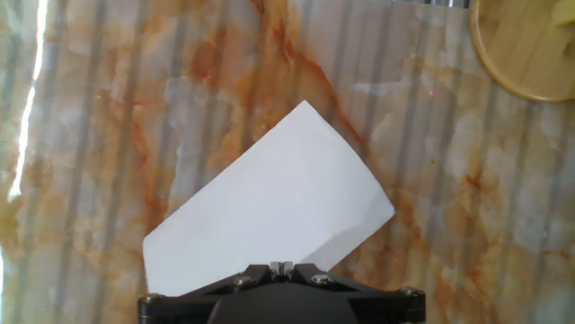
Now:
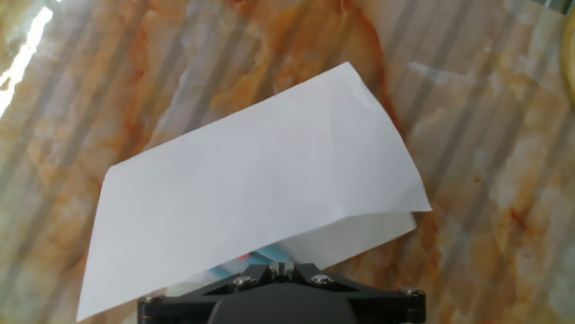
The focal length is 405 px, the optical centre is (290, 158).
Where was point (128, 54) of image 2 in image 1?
[130, 145]
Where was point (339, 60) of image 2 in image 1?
[298, 100]
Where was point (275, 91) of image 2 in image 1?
[255, 139]
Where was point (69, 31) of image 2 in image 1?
[76, 141]
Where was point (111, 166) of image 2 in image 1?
[144, 238]
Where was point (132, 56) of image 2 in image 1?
[133, 146]
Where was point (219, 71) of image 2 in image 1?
[206, 137]
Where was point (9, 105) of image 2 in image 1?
[48, 214]
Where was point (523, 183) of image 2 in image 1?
[469, 153]
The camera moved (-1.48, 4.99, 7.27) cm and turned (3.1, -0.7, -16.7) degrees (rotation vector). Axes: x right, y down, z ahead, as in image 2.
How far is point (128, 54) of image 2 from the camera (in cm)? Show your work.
Same point in image 1: (130, 145)
Lens distortion: small
Corrected for the turn = (130, 145) rotated by (-3.1, 0.7, 16.7) degrees = (143, 122)
Disparity in y = 122 - 54 = 68 px
Pixels from centre = 122 - 158 = -36 px
Depth = (focal length * move down - pixels from centre * move ahead) / disparity = (405 * 4.99 - (-36) * 7.27) / 68 = (2020.95 - (-261.72)) / 68 = 2282.67 / 68 = 33.6 cm
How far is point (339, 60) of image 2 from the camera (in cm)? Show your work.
Same point in image 1: (298, 100)
Lens distortion: small
Corrected for the turn = (298, 100) rotated by (-3.1, 0.7, 16.7) degrees = (316, 127)
Disparity in y = 127 - 60 = 67 px
Pixels from centre = 127 - 158 = -31 px
Depth = (focal length * move down - pixels from centre * move ahead) / disparity = (405 * 4.99 - (-31) * 7.27) / 67 = (2020.95 - (-225.37)) / 67 = 2246.32 / 67 = 33.5 cm
